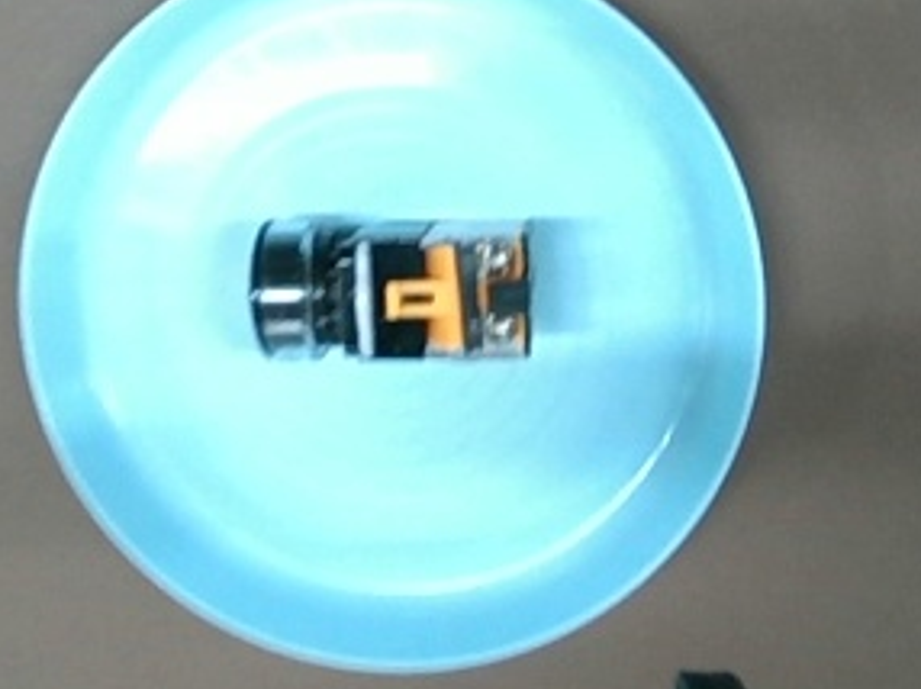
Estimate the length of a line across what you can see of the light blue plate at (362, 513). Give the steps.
Real size ≈ 18.3 cm
Edge pixels: (20, 302), (761, 302)
Size in pixels = 761 - 20 = 741 px
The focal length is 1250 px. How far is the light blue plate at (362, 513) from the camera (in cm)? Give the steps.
Distance from the camera = focal length · real size / size in pixels = 1250 · 18.3 / 741 = 30.9 cm
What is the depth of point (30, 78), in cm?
32.7
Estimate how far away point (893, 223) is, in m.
0.30
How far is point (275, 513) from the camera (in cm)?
32.9
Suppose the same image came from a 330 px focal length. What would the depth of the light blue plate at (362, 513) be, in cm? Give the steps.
Distance from the camera = focal length · real size / size in pixels = 330 · 18.3 / 741 = 8.1 cm
